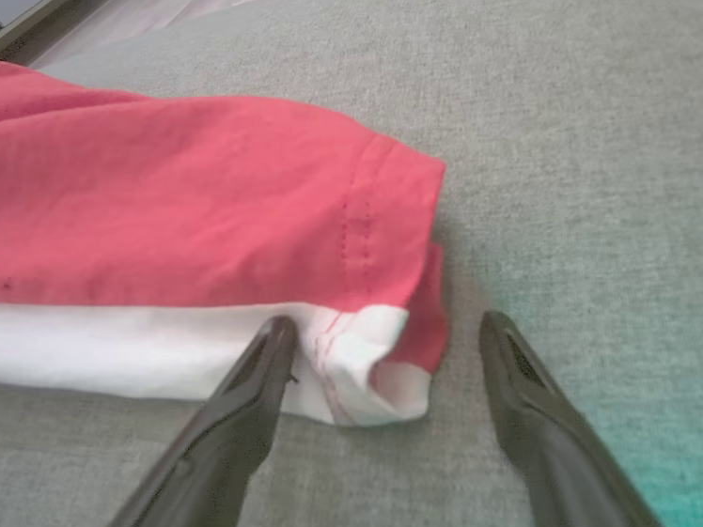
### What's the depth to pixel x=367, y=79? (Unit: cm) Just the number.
17.5

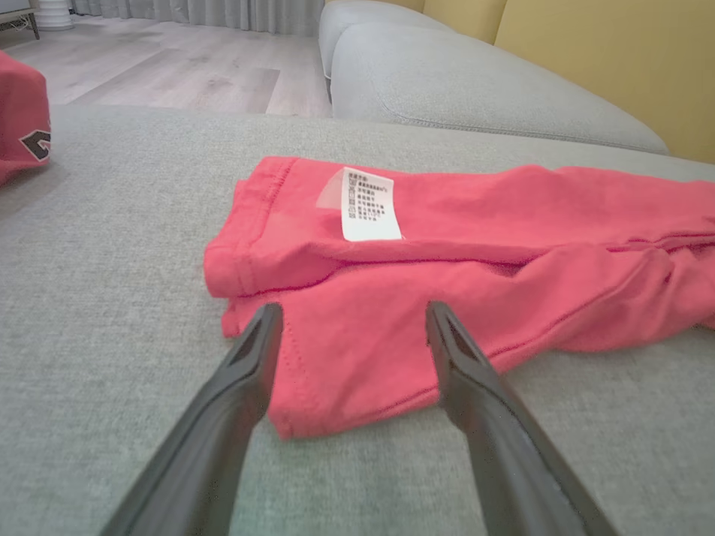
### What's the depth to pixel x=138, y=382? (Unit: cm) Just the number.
12.8

